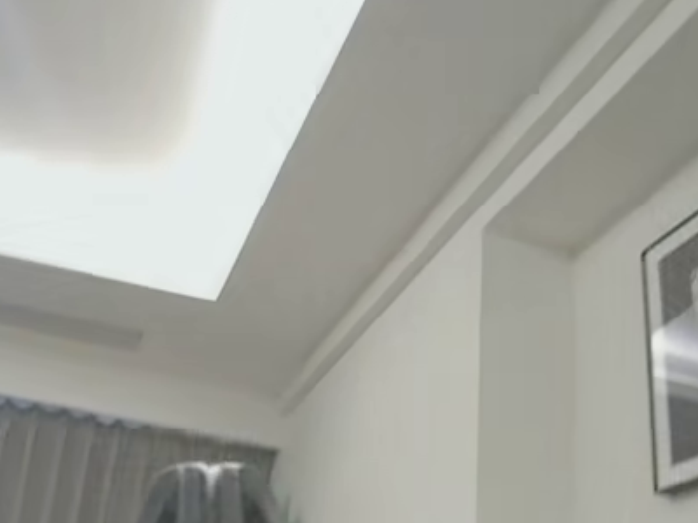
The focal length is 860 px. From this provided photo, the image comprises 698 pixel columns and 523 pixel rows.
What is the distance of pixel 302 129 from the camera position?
2576 mm

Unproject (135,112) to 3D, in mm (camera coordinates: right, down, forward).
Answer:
(-629, -438, 2554)

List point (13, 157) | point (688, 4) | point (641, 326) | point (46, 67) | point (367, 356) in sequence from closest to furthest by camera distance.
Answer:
point (688, 4) → point (641, 326) → point (46, 67) → point (13, 157) → point (367, 356)

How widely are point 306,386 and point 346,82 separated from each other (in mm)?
1642

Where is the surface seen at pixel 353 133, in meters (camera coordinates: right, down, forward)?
(0.001, -0.360, 2.596)

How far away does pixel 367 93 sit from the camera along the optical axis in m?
2.46

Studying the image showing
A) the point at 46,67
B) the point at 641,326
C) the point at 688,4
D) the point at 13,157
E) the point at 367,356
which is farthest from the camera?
the point at 367,356

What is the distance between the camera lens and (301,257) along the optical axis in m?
3.10

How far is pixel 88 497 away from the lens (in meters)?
3.57

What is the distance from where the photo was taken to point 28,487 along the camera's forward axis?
3.49 m

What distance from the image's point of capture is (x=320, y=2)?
7.302 ft

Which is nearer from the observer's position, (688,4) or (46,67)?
(688,4)

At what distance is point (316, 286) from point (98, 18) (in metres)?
1.32

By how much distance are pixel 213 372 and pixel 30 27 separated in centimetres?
197.4

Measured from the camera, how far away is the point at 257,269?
10.407 feet

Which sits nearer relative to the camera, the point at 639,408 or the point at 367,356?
the point at 639,408

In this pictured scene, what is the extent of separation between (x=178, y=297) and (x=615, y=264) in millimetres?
1692

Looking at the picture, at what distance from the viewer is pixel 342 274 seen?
3178 millimetres

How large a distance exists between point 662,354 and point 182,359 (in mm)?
2306

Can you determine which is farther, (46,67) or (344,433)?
(344,433)

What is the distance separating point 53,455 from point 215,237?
54.29 inches

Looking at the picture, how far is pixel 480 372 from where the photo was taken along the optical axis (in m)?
2.28

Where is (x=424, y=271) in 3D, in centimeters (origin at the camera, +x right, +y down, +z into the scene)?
(23.1, 3.6, 281.8)
